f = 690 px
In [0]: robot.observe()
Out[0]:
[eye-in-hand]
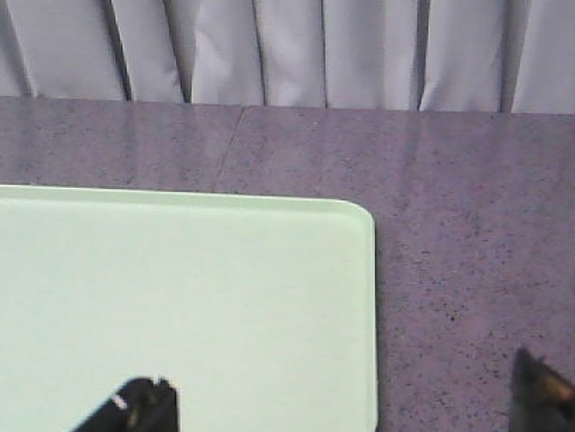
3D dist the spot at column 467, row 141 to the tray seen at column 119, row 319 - 39.0 cm.
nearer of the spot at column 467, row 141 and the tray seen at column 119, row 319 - The tray seen at column 119, row 319.
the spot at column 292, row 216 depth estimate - 55.0 cm.
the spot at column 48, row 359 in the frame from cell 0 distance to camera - 41.3 cm.
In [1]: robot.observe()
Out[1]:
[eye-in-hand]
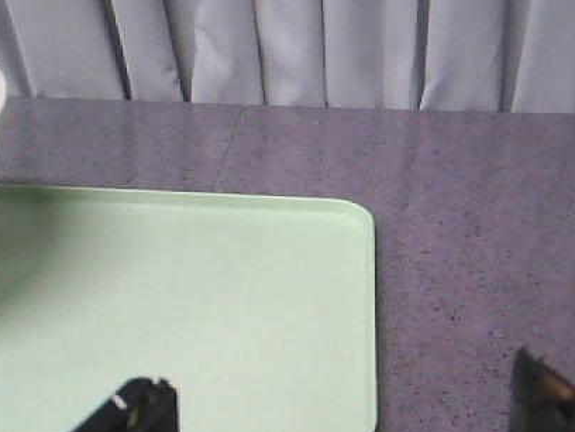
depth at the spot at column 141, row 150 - 66.0 cm.
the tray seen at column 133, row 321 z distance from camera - 44.0 cm.
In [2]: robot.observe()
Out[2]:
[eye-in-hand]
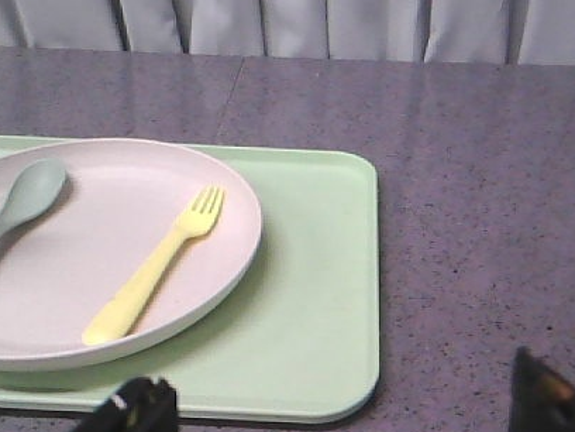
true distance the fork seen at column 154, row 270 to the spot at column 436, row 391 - 18.2 cm.
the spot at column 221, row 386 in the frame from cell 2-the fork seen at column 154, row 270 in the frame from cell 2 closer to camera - The spot at column 221, row 386 in the frame from cell 2.
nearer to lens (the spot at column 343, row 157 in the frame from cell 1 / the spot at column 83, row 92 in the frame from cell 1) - The spot at column 343, row 157 in the frame from cell 1.
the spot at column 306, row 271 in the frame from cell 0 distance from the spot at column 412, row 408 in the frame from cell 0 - 14.0 cm.
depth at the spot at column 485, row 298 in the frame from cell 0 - 46.0 cm.
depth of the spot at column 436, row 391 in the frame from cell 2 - 35.6 cm.
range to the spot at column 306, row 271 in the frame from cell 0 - 48.6 cm.
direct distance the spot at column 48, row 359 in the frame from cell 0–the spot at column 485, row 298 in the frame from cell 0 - 27.7 cm.
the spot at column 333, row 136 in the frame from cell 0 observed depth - 68.9 cm.
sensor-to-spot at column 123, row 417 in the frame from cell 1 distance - 9.7 cm.
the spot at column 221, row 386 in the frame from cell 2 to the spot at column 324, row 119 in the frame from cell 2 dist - 32.0 cm.
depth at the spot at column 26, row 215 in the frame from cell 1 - 55.2 cm.
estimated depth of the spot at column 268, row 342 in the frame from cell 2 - 38.5 cm.
